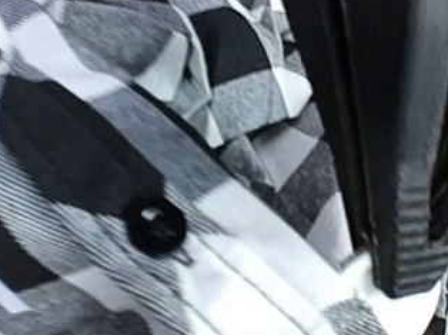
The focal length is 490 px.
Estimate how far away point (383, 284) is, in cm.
10.1
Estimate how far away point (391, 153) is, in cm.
8.5
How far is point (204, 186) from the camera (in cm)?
9.9
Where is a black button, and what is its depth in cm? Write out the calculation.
Position in the image: (157, 227)
Edges: (126, 226), (186, 226)
Size in the image = 186 - 126 = 60 px
Actual size ≈ 1.1 cm
Depth = focal length × actual size / size in the image = 490 × 1.1 / 60 = 9.0 cm
